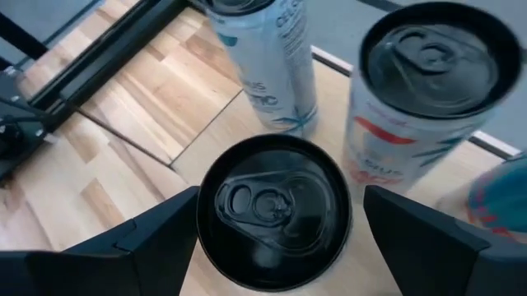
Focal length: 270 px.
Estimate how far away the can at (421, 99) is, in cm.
10.7
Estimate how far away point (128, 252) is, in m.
0.059
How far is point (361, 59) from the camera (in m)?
0.108
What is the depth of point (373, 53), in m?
0.109
